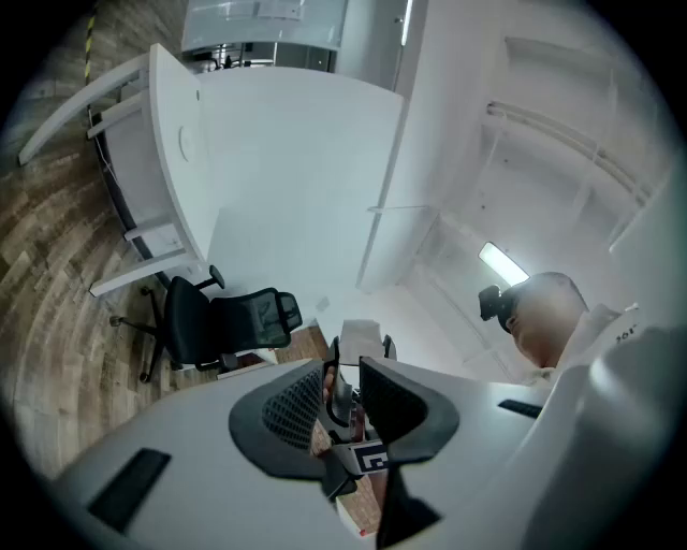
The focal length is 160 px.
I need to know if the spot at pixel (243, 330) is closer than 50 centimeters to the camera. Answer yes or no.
no

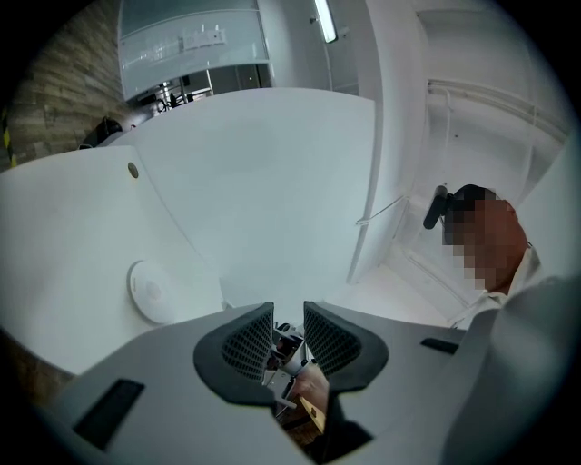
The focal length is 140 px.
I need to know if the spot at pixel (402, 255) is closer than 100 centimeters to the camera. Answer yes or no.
no

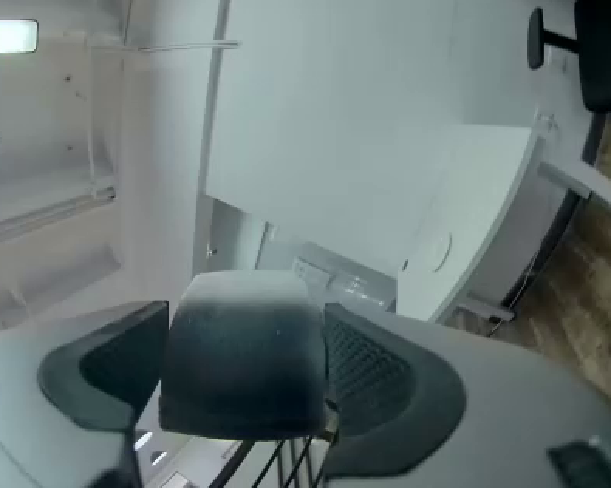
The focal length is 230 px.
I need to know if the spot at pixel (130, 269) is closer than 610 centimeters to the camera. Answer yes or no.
yes

